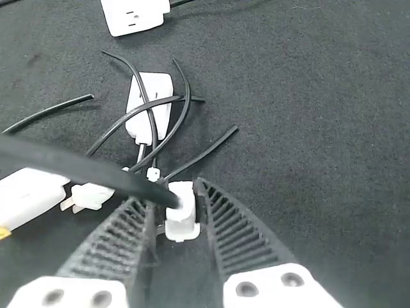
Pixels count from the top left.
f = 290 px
[INFO] the small white plug at (179, 218)–point (83, 9) distance: 0.252 meters.
[INFO] the small white plug at (179, 218)/point (370, 152) closer to camera: The small white plug at (179, 218).
[INFO] depth of point (353, 119): 0.228 meters.
[INFO] point (9, 128) z-depth: 0.231 meters.
[INFO] camera range to point (83, 9): 0.280 meters.
